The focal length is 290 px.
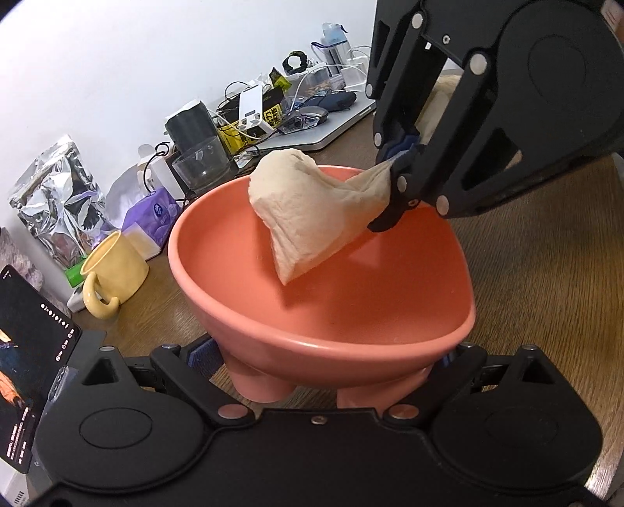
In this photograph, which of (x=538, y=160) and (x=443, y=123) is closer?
(x=538, y=160)

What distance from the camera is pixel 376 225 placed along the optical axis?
0.141m

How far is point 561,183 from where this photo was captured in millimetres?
206

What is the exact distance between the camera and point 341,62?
2.633ft

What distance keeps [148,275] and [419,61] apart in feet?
1.387

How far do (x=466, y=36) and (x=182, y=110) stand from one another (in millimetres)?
469

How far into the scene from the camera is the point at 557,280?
149 mm

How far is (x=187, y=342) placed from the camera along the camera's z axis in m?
0.243

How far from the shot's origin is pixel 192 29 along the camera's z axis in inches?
19.65

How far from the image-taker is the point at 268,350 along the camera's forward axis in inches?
2.58

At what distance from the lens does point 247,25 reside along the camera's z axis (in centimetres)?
59.3

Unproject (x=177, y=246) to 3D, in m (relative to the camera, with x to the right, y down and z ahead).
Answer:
(-0.050, -0.004, 0.093)

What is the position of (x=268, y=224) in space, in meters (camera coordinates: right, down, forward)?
(-0.021, -0.013, 0.116)

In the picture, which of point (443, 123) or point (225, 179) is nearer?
point (443, 123)

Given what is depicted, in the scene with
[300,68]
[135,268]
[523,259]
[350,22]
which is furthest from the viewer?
[350,22]

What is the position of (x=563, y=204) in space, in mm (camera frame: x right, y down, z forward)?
(217, -47, 188)

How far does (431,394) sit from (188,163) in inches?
16.03

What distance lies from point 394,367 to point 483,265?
0.155 metres

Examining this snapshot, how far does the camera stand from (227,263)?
0.462 feet

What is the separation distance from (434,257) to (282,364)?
0.310 feet

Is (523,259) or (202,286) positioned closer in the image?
(202,286)

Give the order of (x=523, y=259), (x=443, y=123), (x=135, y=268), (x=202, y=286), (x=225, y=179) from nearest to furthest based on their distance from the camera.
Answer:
(x=443, y=123)
(x=202, y=286)
(x=523, y=259)
(x=135, y=268)
(x=225, y=179)

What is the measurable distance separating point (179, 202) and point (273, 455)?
1.818 ft
